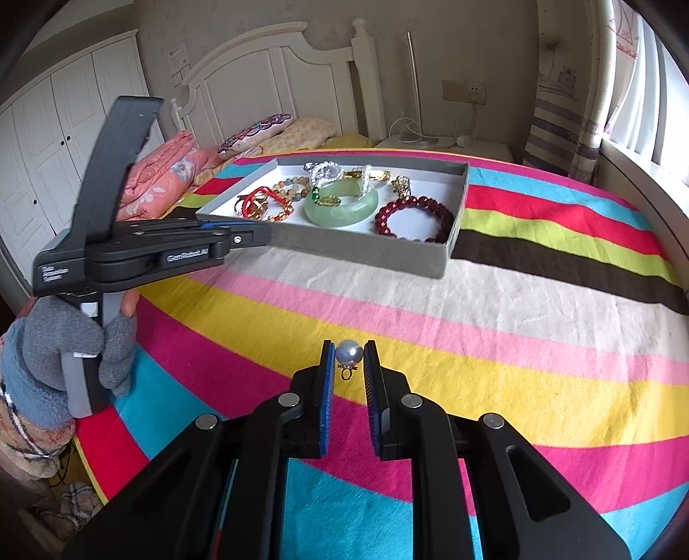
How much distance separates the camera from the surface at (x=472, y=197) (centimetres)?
about 26.1 centimetres
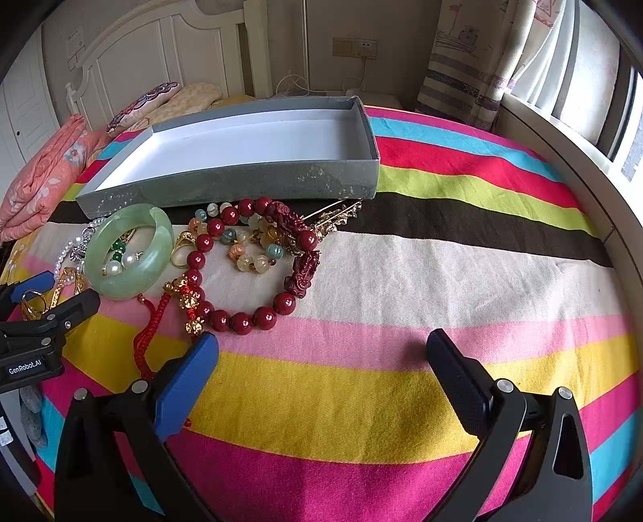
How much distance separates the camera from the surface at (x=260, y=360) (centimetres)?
about 10.8 centimetres
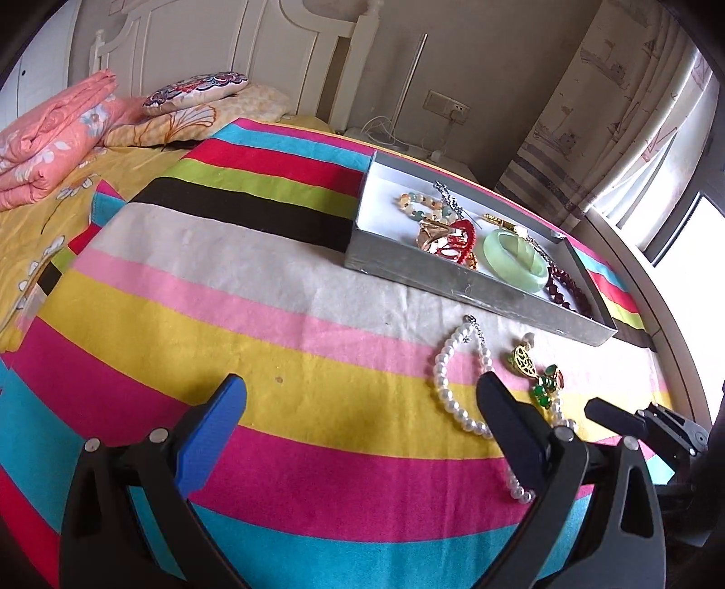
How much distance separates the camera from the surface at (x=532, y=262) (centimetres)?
about 25.8 centimetres
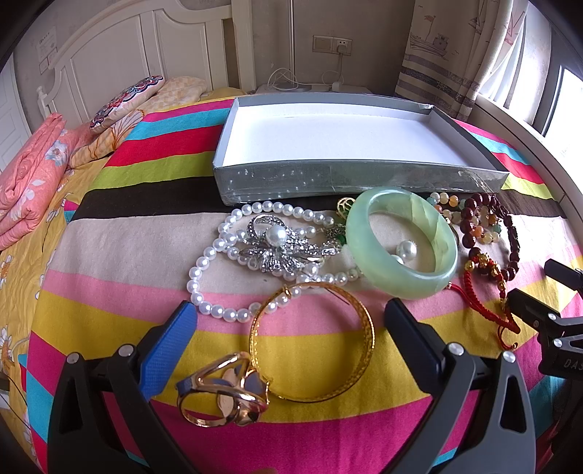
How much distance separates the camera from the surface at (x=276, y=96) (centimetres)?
about 23.8 centimetres
